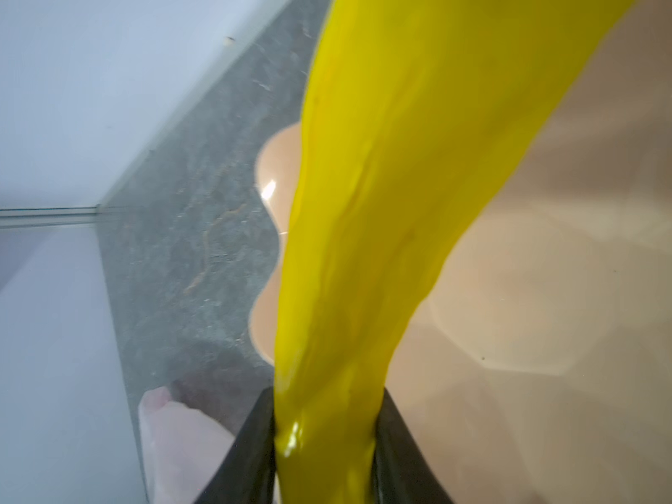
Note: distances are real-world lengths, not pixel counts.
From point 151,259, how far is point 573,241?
49.4cm

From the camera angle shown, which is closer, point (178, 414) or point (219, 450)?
point (219, 450)

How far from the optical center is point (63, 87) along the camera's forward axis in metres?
0.269

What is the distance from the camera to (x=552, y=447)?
0.136 metres

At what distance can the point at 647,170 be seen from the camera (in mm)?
106

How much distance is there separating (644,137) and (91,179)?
0.679 m

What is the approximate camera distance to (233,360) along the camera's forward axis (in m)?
0.319

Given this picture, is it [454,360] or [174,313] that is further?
[174,313]

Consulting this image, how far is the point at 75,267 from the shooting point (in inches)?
24.16

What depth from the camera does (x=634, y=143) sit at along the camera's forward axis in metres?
0.106

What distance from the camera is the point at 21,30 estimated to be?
0.674ft

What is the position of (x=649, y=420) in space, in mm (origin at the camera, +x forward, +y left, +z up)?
(118, -120, -60)

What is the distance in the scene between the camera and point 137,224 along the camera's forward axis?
0.447m

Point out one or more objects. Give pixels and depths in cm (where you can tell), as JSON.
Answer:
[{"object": "peach bowl", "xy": [568, 305], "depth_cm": 13.2}, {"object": "yellow banana", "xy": [372, 262]}]

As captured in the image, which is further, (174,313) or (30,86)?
(174,313)

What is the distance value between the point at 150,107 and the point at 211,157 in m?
0.122

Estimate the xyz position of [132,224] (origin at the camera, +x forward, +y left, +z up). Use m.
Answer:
(0.461, 0.348, 0.043)

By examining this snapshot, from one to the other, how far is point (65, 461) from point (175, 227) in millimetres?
586
